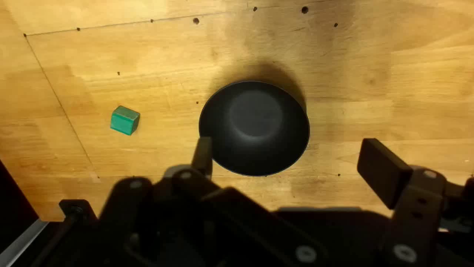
The green block near 124,120 vs the black bowl near 255,158: smaller in real life is the green block.
The green block near 124,120, compared to the black bowl near 255,158, appears on the left side in the image.
